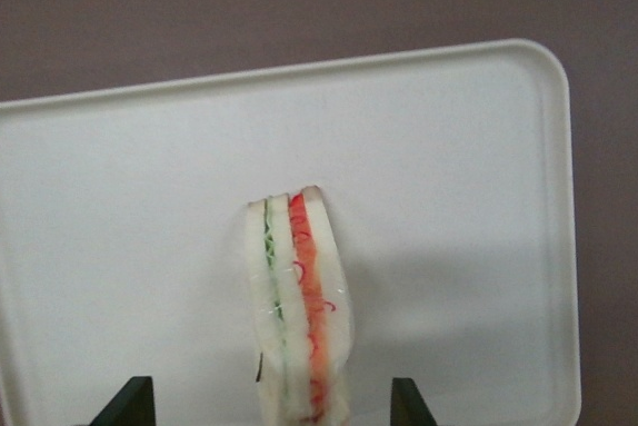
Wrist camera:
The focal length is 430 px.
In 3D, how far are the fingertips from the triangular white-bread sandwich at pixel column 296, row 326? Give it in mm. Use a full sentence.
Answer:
Distance from the claw tips to the triangular white-bread sandwich at pixel column 296, row 326 is estimated at 55 mm.
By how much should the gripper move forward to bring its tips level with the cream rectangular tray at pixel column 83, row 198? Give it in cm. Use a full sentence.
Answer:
Along where the gripper points, the separation between its tips and the cream rectangular tray at pixel column 83, row 198 is 12.2 cm.
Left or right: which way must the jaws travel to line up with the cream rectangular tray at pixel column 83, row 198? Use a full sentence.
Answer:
Relative to the gripper, the cream rectangular tray at pixel column 83, row 198 is on the left.
